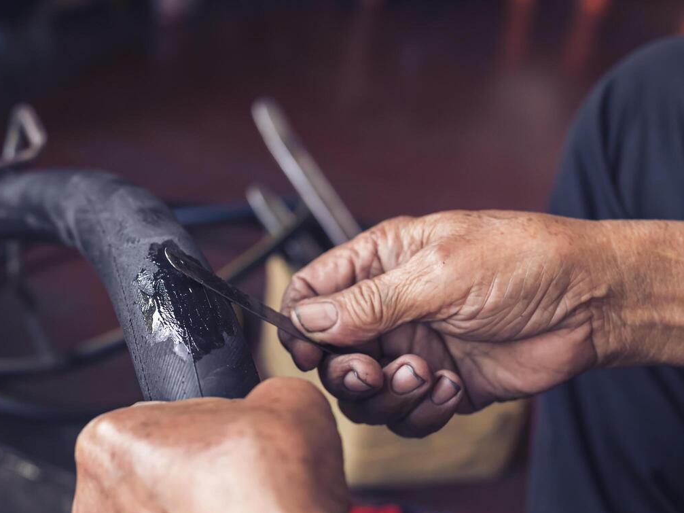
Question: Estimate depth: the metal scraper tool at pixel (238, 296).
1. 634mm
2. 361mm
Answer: 2

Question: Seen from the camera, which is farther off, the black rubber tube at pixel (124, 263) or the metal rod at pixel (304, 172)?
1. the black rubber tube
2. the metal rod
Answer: 2

